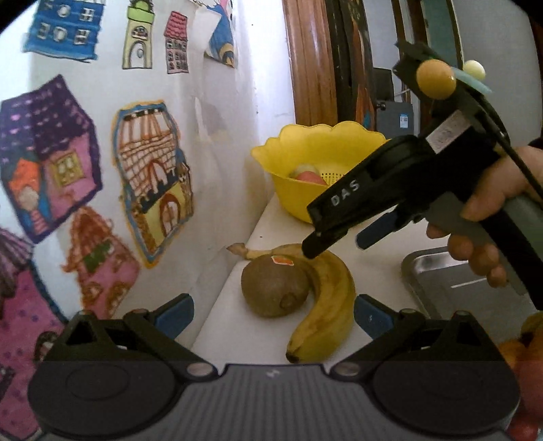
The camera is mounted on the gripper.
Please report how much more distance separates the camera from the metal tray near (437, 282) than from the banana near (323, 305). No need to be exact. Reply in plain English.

3 cm farther.

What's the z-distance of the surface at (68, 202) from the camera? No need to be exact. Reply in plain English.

I'd estimate 8 cm.

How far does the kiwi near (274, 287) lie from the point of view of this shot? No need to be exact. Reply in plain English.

Its depth is about 19 cm.

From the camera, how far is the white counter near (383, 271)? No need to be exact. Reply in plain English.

That's 25 cm.

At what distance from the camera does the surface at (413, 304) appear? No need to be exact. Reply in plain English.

The depth is 20 cm.

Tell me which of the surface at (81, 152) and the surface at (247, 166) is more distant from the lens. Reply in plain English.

Probably the surface at (247, 166).

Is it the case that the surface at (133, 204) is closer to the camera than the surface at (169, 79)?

Yes

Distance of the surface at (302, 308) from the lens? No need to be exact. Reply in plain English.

The depth is 21 cm.

